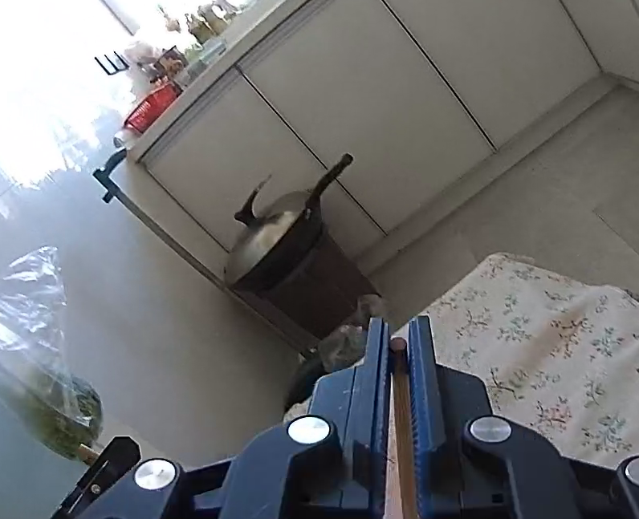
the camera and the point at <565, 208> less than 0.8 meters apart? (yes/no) no
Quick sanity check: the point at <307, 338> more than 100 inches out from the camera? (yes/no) no
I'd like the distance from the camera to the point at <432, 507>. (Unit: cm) Maybe 7.0 centimeters.
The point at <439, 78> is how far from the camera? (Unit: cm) 122.8 centimeters from the camera.
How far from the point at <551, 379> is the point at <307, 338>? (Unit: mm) About 889 millimeters apart.
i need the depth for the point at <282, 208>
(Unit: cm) Around 120.9 centimeters.
